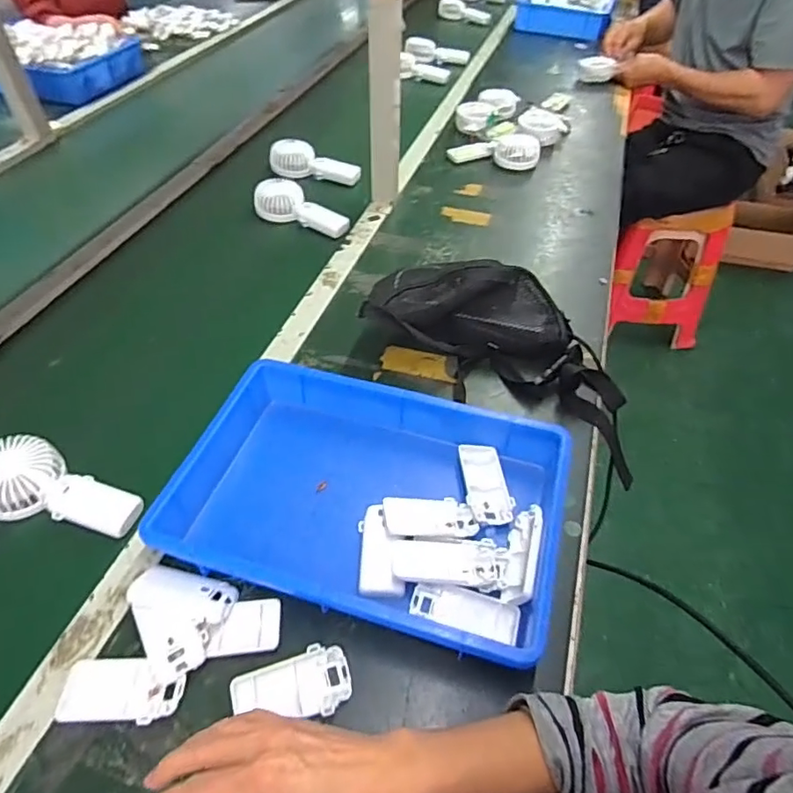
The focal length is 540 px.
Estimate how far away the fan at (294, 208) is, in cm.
95.3
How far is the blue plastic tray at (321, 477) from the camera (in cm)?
53.5
